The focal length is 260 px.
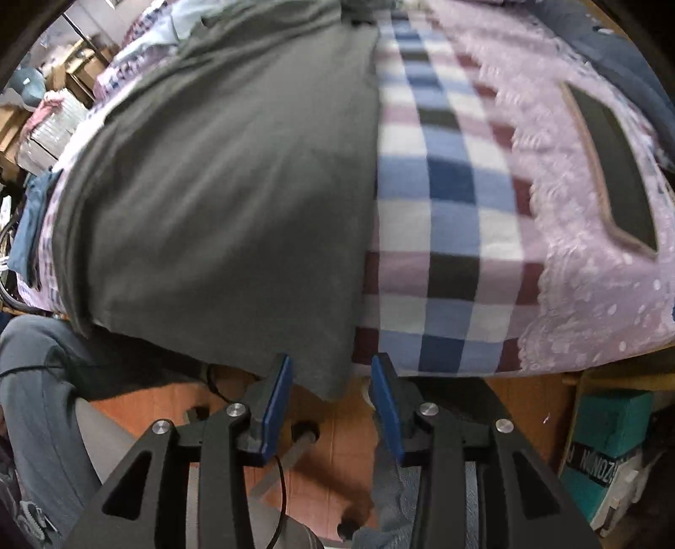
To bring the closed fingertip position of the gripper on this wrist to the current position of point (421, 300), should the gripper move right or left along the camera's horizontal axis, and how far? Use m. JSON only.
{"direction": "right", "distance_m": 0.043}

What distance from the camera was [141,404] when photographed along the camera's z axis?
61.8 centimetres

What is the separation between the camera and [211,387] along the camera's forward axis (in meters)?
0.524

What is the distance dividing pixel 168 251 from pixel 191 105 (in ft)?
0.453

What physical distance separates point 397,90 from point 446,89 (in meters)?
0.036

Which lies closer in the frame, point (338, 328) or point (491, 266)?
point (491, 266)

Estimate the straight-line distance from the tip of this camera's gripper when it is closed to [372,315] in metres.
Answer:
0.033

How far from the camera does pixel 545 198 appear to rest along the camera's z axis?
10.3 centimetres

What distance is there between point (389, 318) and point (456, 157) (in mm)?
94

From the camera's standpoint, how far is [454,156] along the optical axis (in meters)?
0.111

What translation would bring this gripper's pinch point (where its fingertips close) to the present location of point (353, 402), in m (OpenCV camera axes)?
(0.043, 0.200, 0.395)

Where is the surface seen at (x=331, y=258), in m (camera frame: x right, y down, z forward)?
(-0.001, -0.017, 0.126)

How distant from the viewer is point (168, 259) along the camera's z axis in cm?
14.5

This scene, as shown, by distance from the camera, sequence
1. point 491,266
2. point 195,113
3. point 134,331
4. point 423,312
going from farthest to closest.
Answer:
point 134,331, point 195,113, point 423,312, point 491,266

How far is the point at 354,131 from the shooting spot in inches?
4.70

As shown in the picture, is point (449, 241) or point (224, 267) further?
point (224, 267)

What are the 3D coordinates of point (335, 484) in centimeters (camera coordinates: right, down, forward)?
(0.6, 44.5, 48.4)

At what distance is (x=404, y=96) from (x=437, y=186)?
76 millimetres

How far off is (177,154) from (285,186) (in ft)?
0.351

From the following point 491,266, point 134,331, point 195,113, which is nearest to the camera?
point 491,266

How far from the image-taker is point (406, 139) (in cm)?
11.6

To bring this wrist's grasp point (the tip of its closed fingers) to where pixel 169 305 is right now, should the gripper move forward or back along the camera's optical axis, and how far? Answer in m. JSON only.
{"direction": "forward", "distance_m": 0.026}

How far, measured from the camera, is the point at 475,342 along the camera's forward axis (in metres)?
0.124

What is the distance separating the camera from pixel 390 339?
5.47 inches

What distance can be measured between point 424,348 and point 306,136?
13.4cm

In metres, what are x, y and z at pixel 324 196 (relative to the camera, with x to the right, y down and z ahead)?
(-0.004, -0.047, 0.120)

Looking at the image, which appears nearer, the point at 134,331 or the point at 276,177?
the point at 276,177
